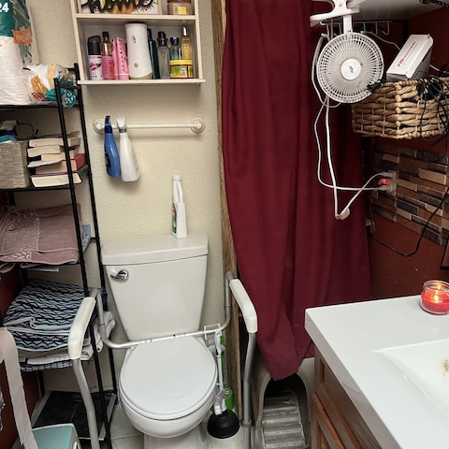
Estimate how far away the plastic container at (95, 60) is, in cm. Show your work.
Edge pixels: (93, 35), (95, 80)
Physical span ≈ 16.9 cm
Apparent span = √((95 - 93)² + (80 - 35)²) = 45 px
Focal length ≈ 450 px
Depth = focal length × physical span / apparent span = 450 × 16.9 / 45 = 169.0 cm
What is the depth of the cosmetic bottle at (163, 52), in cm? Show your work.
Edge pixels: (162, 31), (165, 79)
Physical span ≈ 19.1 cm
Apparent span = √((165 - 162)² + (79 - 31)²) = 48 px
Depth = focal length × physical span / apparent span = 450 × 19.1 / 48 = 179.1 cm
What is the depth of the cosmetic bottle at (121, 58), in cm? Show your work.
Edge pixels: (117, 36), (122, 80)
Physical span ≈ 16.7 cm
Apparent span = √((122 - 117)² + (80 - 36)²) = 44 px
Depth = focal length × physical span / apparent span = 450 × 16.7 / 44 = 170.8 cm
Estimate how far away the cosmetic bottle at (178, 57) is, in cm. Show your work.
Edge pixels: (178, 37), (181, 78)
Physical span ≈ 16.0 cm
Apparent span = √((181 - 178)² + (78 - 37)²) = 41 px
Depth = focal length × physical span / apparent span = 450 × 16.0 / 41 = 175.6 cm
